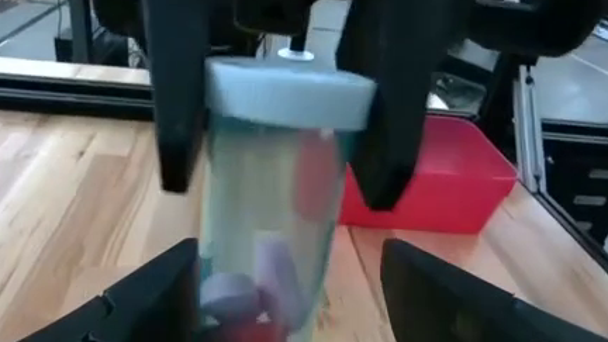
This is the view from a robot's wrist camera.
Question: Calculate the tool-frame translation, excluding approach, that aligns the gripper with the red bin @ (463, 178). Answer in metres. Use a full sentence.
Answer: In the gripper's own frame, pointing the fingers straight at the red bin @ (463, 178) calls for a shift of 0.168 m to the right and 0.077 m down.

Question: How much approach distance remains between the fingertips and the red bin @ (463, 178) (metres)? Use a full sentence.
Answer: Measured along the approach axis, the fingertips are short of the red bin by 0.280 m.

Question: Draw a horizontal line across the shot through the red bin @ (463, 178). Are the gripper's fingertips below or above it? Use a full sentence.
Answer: In the shot, the gripper's fingertips are below the red bin @ (463, 178).

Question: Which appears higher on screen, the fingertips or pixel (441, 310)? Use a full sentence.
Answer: The fingertips are higher in the image.

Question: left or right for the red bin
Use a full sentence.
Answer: With the gripper as reference, the red bin sits to the right.

